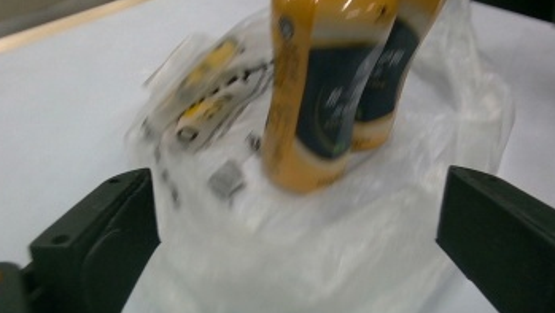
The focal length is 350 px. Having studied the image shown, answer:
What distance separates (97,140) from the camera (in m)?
0.26

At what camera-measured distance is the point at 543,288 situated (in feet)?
0.22

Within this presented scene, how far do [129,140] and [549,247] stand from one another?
0.848 ft

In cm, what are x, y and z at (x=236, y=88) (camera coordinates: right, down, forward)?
(-3.4, -5.6, 28.3)

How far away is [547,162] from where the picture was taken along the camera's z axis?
28.0 cm

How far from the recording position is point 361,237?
22.2 centimetres

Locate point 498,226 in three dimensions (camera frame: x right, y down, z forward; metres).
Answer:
(0.049, 0.015, 0.077)

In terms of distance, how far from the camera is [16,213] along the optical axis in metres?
0.21

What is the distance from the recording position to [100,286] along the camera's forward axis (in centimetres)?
6.7

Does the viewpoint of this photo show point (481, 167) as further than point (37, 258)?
Yes

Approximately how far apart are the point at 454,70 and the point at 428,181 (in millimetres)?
172

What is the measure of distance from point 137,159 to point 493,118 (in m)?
0.31

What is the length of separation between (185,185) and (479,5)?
476 mm

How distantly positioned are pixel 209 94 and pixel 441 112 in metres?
0.21

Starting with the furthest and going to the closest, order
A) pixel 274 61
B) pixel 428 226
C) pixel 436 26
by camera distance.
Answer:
pixel 436 26 → pixel 428 226 → pixel 274 61

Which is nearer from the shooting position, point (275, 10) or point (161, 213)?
point (275, 10)

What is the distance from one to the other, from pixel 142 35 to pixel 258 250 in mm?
283

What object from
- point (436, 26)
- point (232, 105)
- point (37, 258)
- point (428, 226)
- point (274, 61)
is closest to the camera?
point (37, 258)

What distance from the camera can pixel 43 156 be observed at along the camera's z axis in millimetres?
244

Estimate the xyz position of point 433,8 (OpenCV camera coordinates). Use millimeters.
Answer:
(86, -82, 195)

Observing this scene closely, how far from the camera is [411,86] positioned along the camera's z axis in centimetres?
34.4

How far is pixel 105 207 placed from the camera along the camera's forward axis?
0.07 metres

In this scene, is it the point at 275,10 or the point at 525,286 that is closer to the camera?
the point at 525,286
